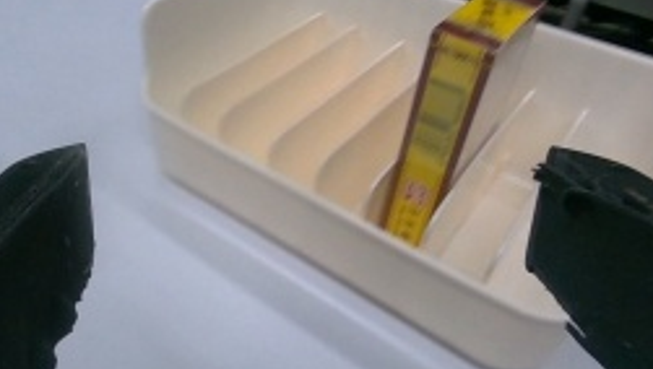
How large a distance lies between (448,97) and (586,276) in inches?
5.22

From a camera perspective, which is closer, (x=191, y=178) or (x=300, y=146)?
(x=300, y=146)

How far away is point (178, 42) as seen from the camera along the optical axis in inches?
11.54

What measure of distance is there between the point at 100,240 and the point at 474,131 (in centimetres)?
18.1

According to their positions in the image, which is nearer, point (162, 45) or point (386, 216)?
point (386, 216)

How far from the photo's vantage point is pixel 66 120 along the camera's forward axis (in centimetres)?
33.7

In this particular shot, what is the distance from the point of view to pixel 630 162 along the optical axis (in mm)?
289

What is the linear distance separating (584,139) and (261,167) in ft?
0.549

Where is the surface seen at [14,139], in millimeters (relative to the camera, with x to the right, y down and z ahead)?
(-187, -27, 317)

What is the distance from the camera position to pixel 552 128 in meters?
0.309

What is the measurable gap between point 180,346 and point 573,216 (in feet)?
0.614

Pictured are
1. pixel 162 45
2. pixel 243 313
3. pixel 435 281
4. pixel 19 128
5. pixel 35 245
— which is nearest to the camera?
pixel 35 245

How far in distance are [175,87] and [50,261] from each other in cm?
24.1

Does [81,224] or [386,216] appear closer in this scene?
[81,224]

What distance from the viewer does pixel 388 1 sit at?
32.5 cm

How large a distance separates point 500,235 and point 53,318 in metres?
0.261

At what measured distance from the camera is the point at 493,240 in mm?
300

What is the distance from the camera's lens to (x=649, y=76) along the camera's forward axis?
0.918 feet

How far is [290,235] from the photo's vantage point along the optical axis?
26.7 cm

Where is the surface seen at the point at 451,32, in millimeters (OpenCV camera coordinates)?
(42, -53, 199)

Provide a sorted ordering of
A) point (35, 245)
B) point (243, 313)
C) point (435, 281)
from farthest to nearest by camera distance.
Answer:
point (243, 313), point (435, 281), point (35, 245)

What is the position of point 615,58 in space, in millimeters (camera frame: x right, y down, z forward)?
(136, -61, 285)

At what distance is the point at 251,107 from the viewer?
27.0 centimetres
